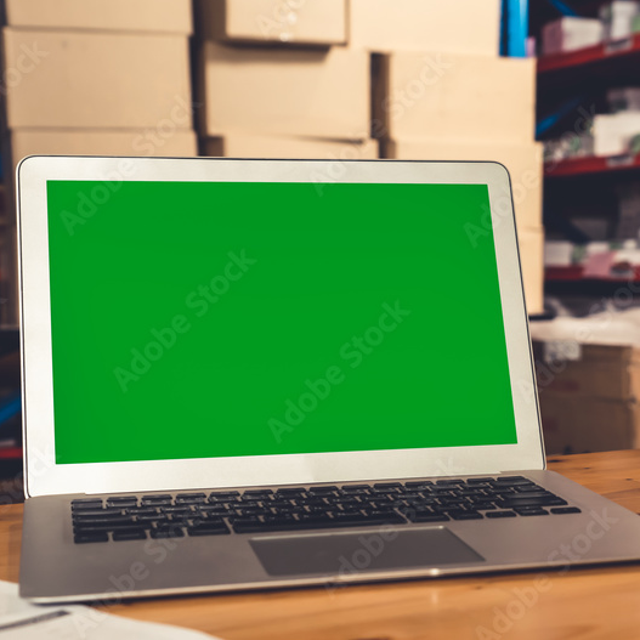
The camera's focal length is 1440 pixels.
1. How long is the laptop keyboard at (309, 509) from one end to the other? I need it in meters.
About 0.271 m
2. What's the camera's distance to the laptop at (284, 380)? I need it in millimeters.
About 831 mm
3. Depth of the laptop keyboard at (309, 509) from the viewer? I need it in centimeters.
About 76.7 cm
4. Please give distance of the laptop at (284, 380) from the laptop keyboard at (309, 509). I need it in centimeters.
About 9.3 cm
